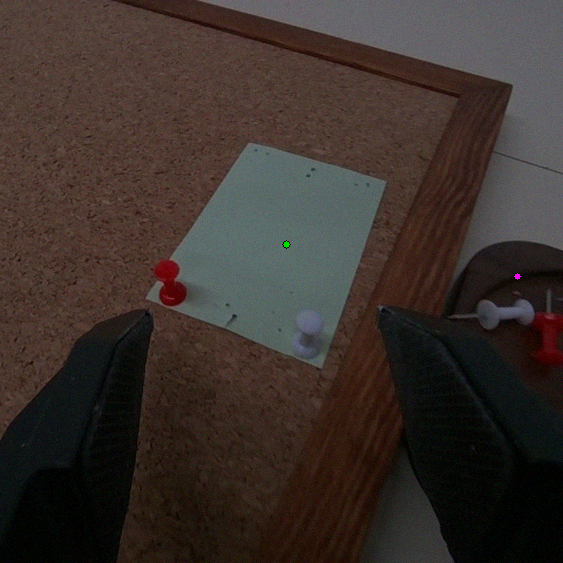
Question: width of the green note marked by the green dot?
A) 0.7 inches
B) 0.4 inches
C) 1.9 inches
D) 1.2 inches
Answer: C

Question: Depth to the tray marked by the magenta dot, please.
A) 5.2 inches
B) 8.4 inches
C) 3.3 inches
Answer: A

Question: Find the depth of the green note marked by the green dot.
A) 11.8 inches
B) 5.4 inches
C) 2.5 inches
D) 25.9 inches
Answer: B

